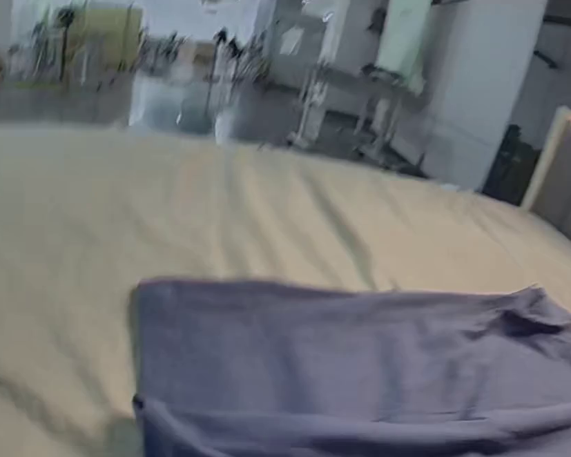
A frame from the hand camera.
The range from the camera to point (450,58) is 339.6 cm.
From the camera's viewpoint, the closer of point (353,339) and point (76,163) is point (353,339).
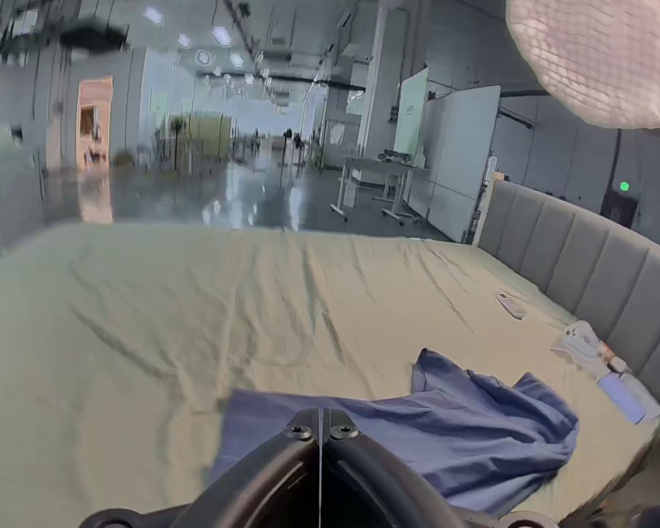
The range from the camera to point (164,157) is 550.6 cm.
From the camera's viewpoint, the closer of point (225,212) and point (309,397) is point (309,397).
